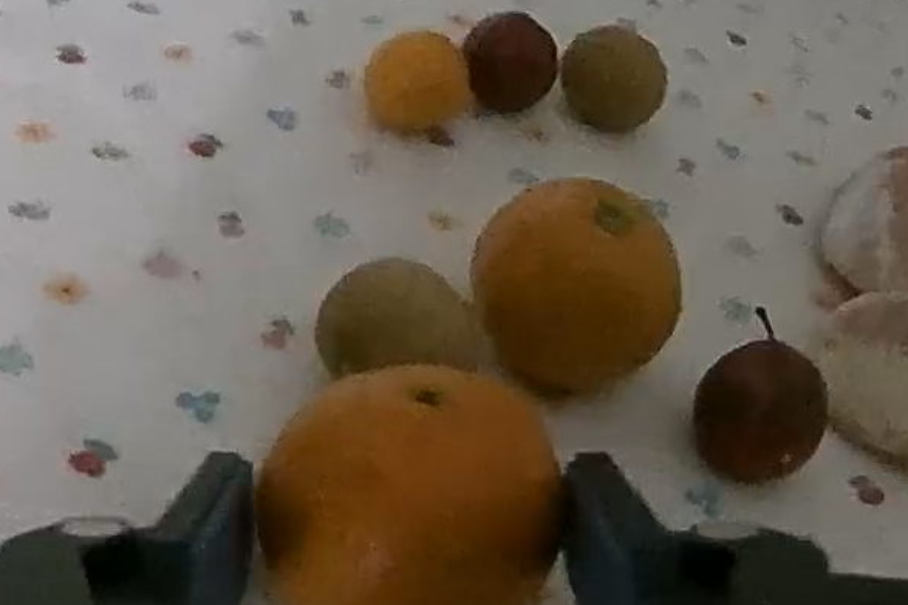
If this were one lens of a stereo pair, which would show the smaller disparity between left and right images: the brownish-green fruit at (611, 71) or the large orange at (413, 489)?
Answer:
The brownish-green fruit.
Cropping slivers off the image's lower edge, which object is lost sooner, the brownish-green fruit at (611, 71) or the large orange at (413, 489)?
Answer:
The large orange.
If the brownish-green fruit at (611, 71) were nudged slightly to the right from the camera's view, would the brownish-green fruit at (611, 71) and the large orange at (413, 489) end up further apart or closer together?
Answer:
Further apart.
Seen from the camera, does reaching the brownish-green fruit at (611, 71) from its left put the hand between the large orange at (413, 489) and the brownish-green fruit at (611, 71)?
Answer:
Yes.
